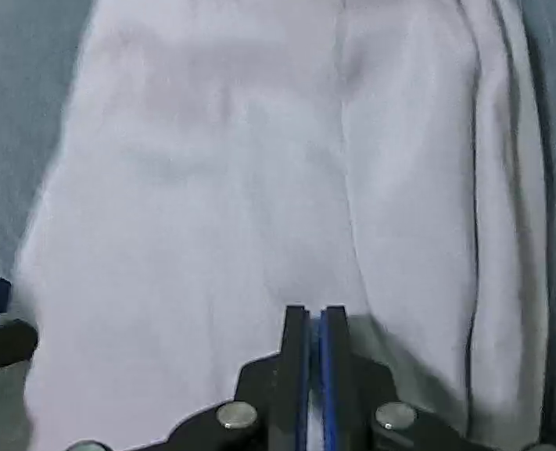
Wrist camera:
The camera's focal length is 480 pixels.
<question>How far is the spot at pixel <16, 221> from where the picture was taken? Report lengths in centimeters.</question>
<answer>31.0cm</answer>
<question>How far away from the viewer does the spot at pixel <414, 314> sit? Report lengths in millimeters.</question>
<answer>135mm</answer>
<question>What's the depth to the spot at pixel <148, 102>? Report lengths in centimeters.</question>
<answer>21.7cm</answer>
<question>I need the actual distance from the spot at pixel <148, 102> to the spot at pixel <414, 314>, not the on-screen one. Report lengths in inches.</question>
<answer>6.0in</answer>
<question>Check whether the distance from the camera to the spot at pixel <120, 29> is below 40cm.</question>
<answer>yes</answer>
